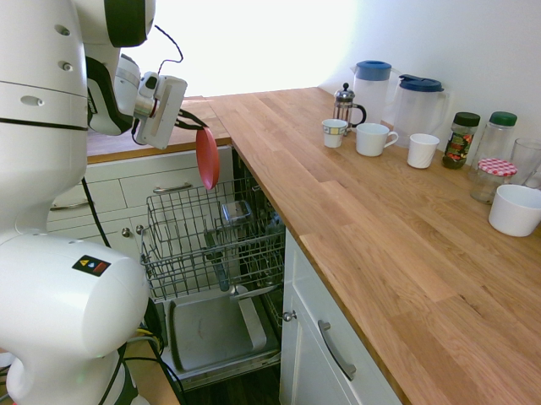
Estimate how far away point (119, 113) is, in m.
0.680
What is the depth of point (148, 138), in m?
0.886
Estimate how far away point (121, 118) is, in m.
0.690
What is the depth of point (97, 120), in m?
0.680
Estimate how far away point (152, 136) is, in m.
0.892
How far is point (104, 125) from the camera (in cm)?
69.2
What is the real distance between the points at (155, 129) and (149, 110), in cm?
6.6
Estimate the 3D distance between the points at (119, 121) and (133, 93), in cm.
7.9
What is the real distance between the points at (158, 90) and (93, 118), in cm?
21.6
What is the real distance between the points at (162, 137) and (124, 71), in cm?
22.6
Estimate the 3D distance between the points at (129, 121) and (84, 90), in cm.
13.5
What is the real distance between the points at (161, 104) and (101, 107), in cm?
24.8
